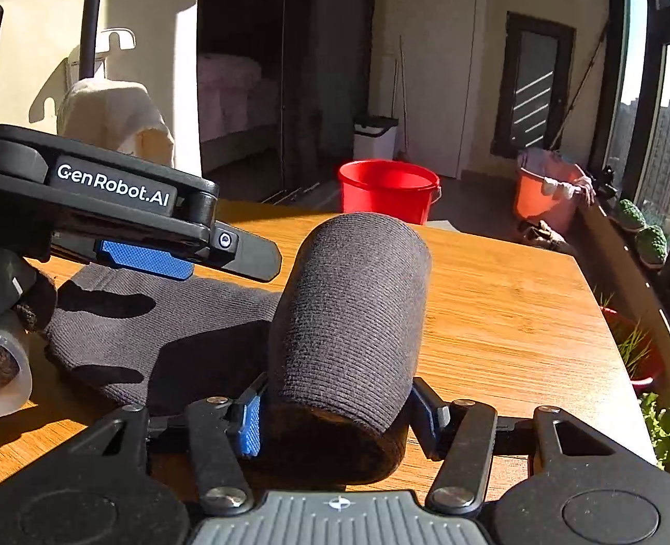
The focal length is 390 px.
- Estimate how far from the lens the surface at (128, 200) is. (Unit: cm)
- It's 9.4 centimeters away.
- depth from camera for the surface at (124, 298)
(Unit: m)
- Approximately 0.219 meters.
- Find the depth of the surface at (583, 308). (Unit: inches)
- 11.1 inches.
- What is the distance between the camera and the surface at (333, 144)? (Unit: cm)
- About 222.0 centimeters.
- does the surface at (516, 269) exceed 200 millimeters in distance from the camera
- Yes.
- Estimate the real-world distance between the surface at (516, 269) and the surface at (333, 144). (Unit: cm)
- My estimate is 204.2 centimeters.
